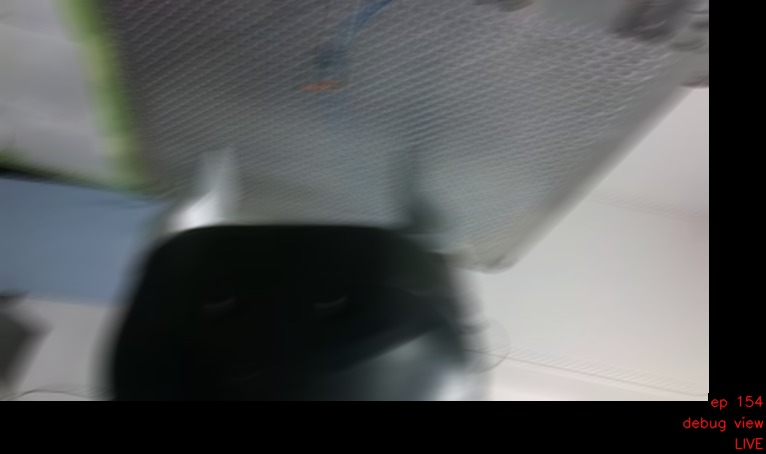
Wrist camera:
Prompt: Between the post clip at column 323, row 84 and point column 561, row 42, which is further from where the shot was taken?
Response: The post clip at column 323, row 84 is farther.

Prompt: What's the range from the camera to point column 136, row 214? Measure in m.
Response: Around 1.19 m.

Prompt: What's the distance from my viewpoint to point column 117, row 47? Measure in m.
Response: Around 0.76 m.

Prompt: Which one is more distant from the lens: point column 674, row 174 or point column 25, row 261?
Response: Point column 674, row 174 is deeper.

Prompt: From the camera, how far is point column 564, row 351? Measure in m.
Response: Around 1.57 m.

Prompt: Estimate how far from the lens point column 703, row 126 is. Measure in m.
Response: The camera is 1.61 m from point column 703, row 126.

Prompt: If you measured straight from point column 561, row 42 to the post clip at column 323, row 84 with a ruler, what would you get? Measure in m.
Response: ~0.32 m

